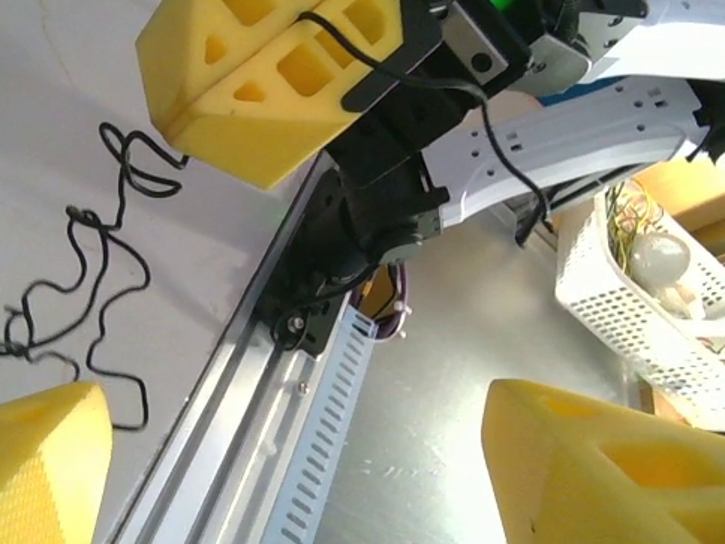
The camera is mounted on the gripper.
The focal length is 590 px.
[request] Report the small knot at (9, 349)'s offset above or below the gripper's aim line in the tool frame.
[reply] down by 17.4 cm
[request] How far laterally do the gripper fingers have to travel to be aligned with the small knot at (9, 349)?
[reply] left by 17.5 cm
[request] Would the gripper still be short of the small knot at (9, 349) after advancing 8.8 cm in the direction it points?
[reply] yes
